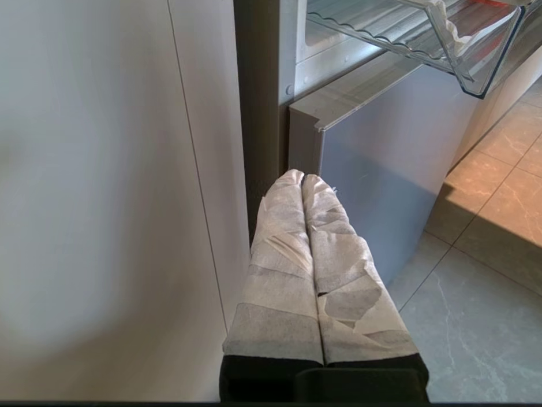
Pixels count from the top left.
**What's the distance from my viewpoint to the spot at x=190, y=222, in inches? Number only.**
16.3

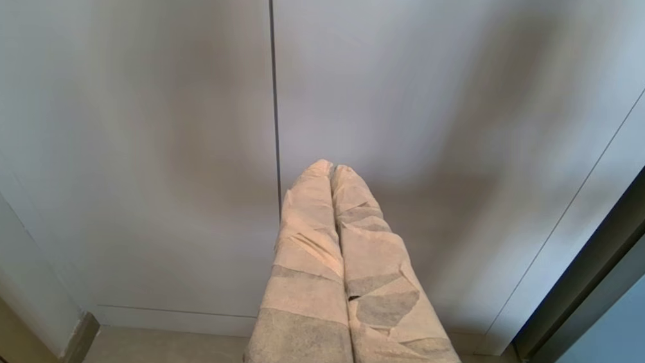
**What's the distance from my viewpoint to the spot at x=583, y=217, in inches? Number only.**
28.3

